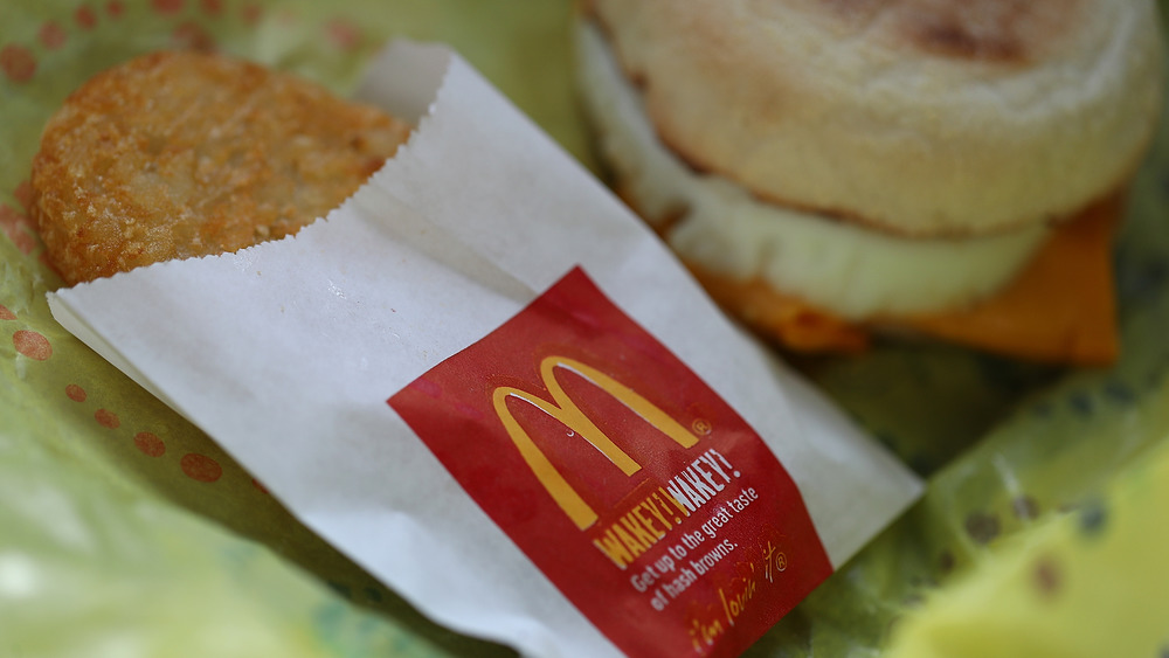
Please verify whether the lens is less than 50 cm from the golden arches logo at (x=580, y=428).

yes

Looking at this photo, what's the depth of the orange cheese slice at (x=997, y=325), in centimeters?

25.7 cm

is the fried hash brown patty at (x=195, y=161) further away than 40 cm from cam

no

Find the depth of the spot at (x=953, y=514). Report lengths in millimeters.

241 mm

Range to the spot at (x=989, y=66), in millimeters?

226 mm

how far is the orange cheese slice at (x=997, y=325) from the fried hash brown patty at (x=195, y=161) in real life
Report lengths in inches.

6.1 in

